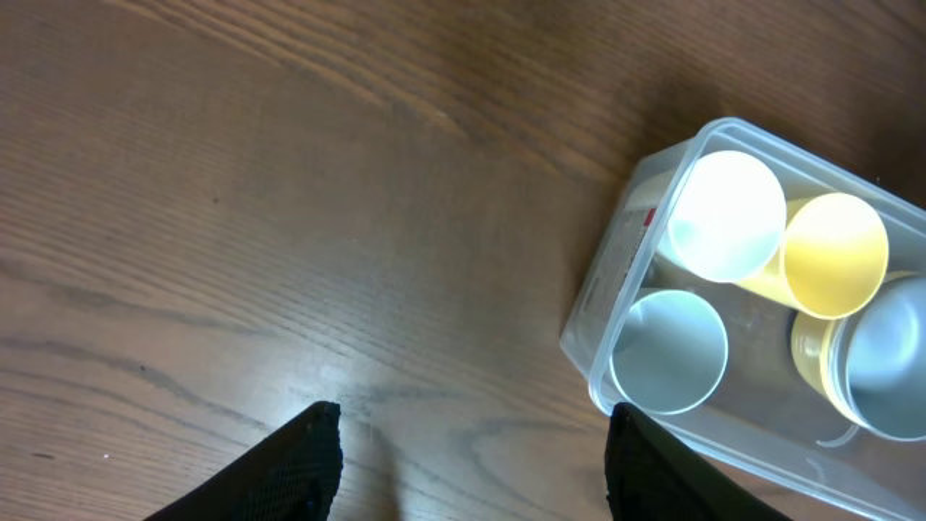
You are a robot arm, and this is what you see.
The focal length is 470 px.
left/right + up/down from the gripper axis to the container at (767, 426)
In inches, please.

10.1 inches to the right and 9.0 inches down.

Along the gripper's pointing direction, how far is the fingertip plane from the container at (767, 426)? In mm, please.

Around 224 millimetres.

